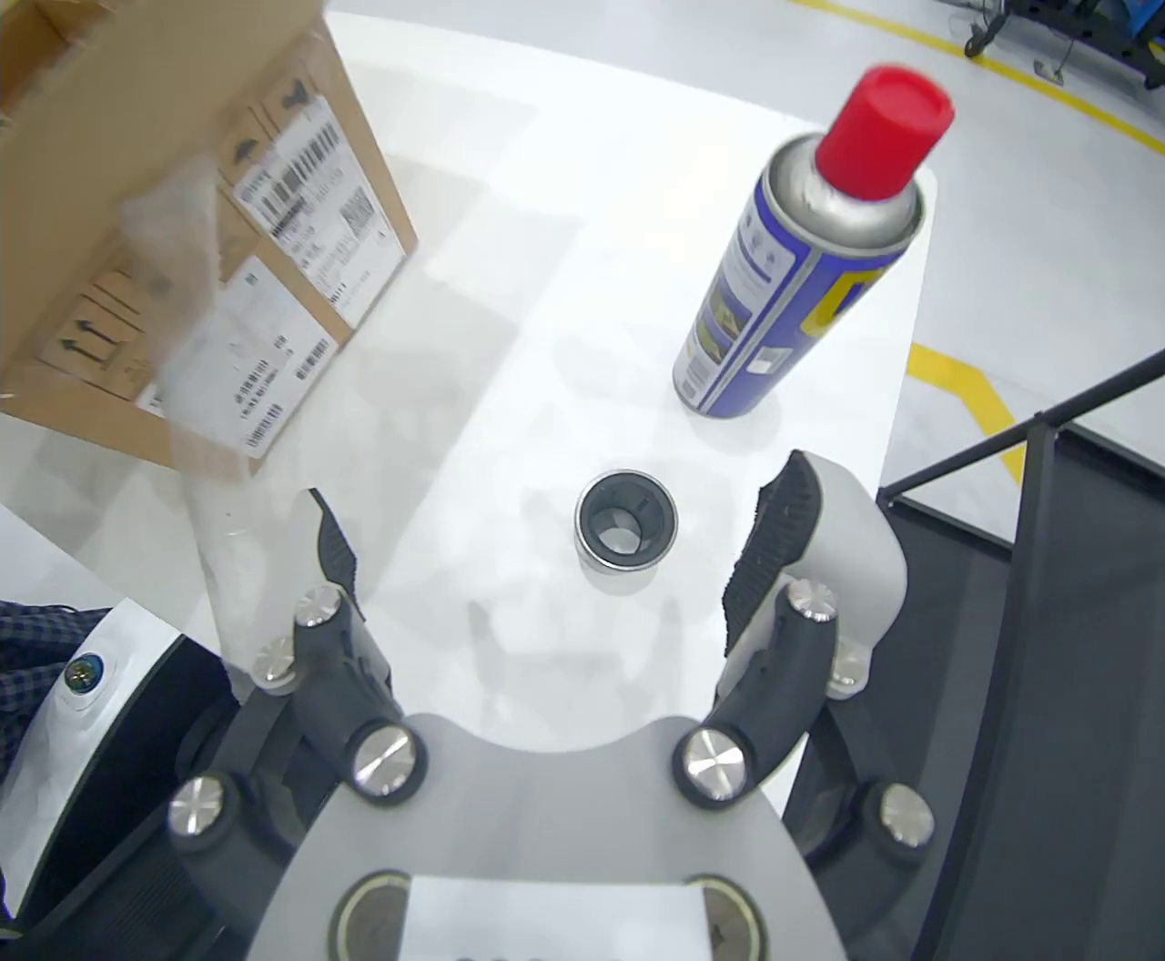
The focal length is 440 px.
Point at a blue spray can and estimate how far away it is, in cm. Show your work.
Pixel: (801, 273)
Edges: (753, 188), (864, 296)
Apparent size = √((864 - 753)² + (296 - 188)²) = 155 px
True size ≈ 6.2 cm
Distance from the camera = focal length · true size / apparent size = 440 · 6.2 / 155 = 17.6 cm
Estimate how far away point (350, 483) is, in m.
0.296
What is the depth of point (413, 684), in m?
0.260
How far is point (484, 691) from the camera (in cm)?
25.8
